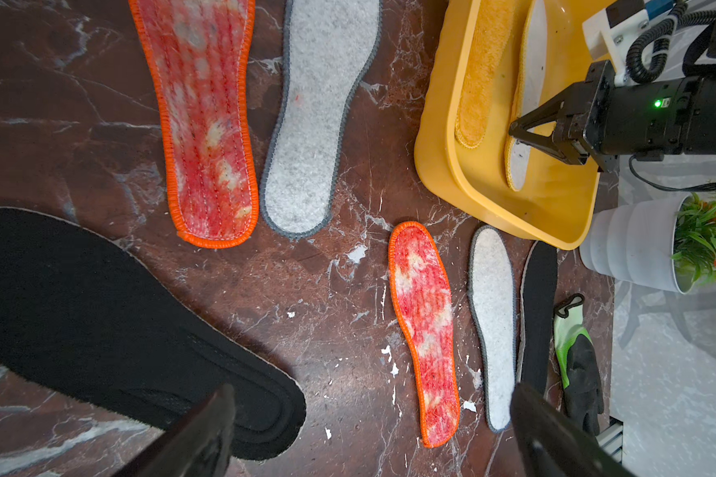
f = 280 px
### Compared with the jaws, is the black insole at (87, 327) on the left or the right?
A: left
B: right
A

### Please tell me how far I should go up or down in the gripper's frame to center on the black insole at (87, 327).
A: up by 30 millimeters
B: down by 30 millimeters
B

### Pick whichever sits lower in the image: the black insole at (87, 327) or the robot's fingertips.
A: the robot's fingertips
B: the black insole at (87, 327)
A

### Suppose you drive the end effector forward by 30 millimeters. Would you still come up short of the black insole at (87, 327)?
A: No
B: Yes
B

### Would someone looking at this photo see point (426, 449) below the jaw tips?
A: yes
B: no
A

